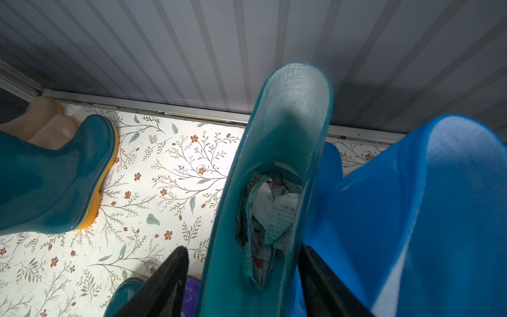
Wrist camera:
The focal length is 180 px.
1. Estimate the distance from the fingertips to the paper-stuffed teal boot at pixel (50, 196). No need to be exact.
38 centimetres
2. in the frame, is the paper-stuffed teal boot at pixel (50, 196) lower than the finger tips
no
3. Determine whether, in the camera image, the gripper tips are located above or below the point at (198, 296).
above
